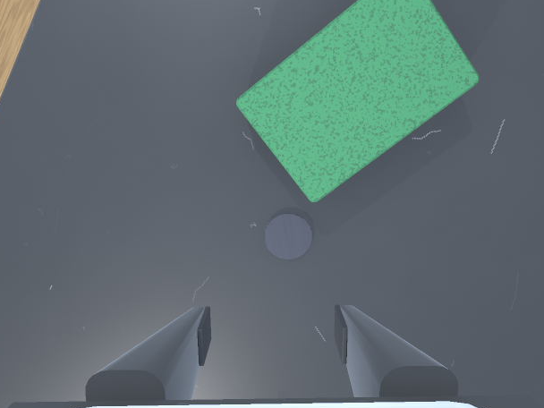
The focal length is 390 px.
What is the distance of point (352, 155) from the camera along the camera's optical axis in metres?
0.178

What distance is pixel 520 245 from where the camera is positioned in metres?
0.210

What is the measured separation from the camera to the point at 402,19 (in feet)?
0.541

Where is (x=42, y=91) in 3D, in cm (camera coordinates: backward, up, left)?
(-20.0, 5.7, 11.6)

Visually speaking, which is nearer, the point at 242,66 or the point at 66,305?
the point at 242,66

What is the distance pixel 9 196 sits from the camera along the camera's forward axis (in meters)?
0.213

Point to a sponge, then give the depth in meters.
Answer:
(358,88), 0.171 meters

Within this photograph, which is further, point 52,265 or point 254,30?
point 52,265

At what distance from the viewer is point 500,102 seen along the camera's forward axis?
0.195 metres

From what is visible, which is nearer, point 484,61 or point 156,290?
point 484,61

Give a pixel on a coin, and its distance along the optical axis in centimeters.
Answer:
(288,236), 21.1 centimeters

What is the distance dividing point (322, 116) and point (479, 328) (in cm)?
15.2

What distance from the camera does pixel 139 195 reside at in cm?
21.1

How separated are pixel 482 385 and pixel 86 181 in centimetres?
25.2

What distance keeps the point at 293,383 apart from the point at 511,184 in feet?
0.538

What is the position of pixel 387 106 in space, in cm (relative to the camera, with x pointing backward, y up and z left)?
(-17.3, 4.3, -5.1)

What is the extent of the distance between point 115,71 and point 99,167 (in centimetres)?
5.0

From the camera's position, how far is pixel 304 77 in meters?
0.171

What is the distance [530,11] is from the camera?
0.185 meters
